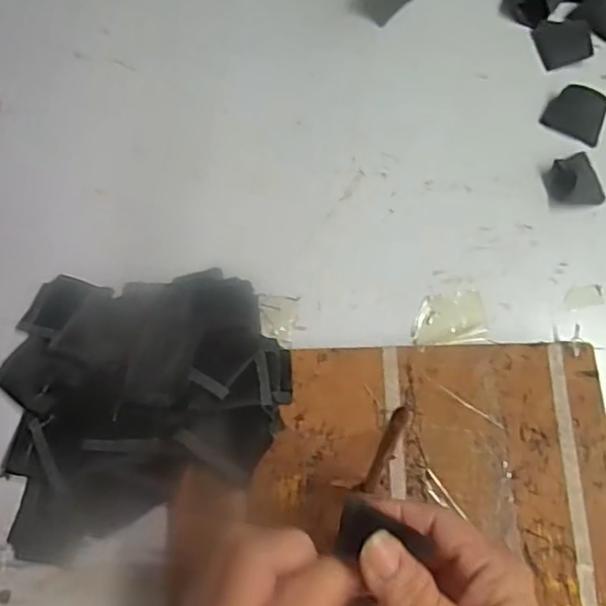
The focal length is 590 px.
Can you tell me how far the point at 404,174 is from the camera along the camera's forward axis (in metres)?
0.457

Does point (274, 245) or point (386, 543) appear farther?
point (274, 245)

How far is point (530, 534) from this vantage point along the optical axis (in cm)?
35.4

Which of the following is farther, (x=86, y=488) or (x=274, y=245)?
(x=274, y=245)

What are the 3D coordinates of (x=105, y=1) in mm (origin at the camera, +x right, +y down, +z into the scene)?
(-174, -265, 525)

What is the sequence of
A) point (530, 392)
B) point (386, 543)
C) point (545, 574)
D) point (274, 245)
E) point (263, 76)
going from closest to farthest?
point (386, 543), point (545, 574), point (530, 392), point (274, 245), point (263, 76)

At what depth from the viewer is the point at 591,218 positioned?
43.9 centimetres

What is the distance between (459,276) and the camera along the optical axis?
1.395ft

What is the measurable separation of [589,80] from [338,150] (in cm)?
21.7

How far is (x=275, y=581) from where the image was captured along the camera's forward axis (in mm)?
247

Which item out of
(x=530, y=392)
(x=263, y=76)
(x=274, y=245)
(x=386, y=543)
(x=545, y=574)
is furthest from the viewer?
(x=263, y=76)

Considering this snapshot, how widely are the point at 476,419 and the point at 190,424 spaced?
7.06 inches

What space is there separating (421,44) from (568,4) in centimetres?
13.2

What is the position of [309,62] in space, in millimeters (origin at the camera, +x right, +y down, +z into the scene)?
(6, -201, 496)

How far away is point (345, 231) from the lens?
441mm

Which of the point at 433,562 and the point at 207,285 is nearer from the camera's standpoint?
the point at 433,562

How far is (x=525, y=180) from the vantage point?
0.452 meters

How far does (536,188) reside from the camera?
44.8 cm

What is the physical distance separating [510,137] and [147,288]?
30.2 cm

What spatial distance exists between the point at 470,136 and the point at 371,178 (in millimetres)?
89

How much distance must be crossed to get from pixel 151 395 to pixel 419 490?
0.568ft

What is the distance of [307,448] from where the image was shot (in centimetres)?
37.6

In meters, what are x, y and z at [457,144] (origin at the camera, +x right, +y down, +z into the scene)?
(0.122, -0.125, 0.466)
